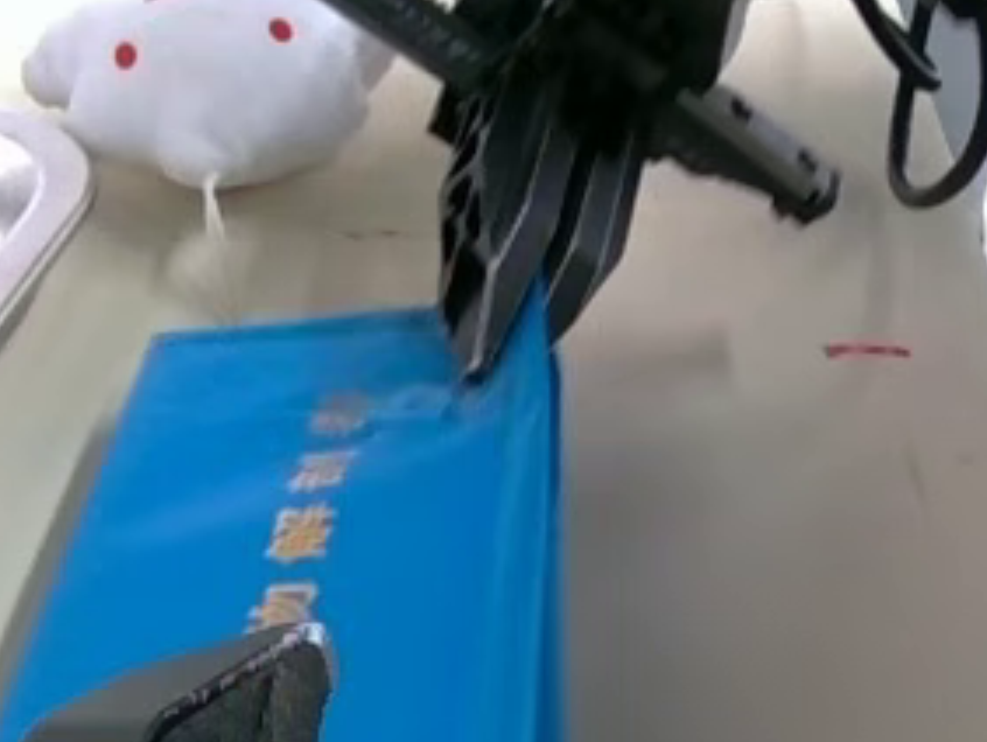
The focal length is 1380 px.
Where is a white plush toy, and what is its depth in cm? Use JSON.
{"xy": [222, 85], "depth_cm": 31.7}
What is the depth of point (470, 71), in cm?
27.5
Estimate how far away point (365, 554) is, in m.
0.227
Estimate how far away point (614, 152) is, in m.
0.269
